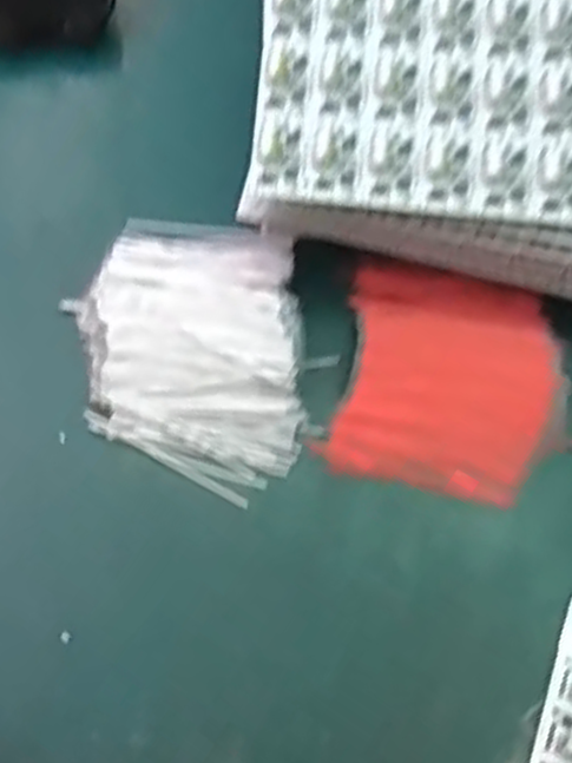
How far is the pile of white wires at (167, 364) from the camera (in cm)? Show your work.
Endpoints: (233, 226), (233, 504)
True size ≈ 12.3 cm
Apparent size = 504 - 226 = 278 px
Focal length ≈ 930 px
Depth = focal length · true size / apparent size = 930 · 12.3 / 278 = 41.1 cm
